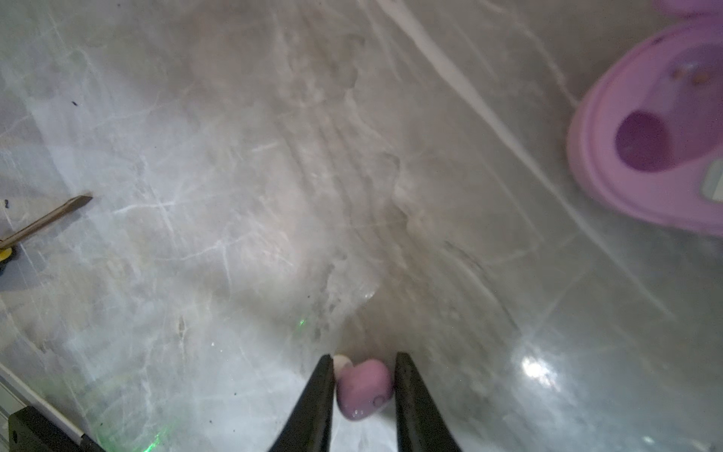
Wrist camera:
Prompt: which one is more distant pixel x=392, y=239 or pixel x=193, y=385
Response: pixel x=193, y=385

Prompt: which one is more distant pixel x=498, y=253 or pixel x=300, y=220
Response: pixel x=300, y=220

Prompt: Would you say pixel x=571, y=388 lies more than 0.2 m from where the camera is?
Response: no

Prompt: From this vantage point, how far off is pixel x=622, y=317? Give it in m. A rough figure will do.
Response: 0.07 m

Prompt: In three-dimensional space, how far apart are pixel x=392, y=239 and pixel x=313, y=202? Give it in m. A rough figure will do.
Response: 0.03 m

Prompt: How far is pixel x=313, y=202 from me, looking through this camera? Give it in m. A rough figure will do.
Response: 0.10 m

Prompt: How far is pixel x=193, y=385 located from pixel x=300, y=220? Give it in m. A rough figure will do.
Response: 0.11 m

